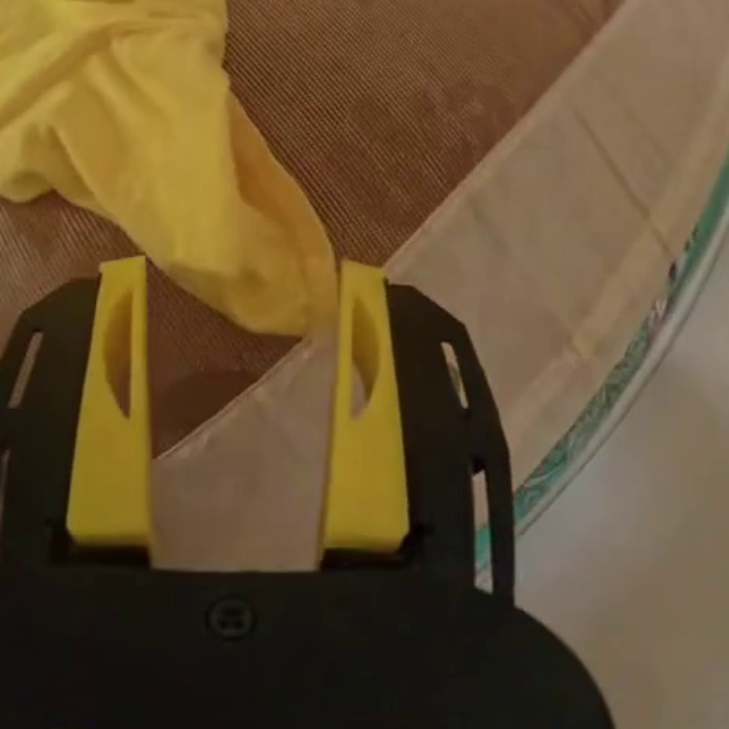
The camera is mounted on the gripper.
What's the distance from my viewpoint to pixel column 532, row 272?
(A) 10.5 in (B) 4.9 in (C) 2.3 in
A
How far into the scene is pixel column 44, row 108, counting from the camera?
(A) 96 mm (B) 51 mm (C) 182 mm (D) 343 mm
C
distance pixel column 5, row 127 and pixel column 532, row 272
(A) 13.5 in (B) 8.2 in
A
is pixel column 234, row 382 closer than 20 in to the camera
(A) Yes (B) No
A
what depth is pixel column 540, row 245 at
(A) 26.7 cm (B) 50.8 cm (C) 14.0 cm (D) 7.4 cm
A
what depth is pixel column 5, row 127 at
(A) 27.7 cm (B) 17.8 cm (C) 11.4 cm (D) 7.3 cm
B
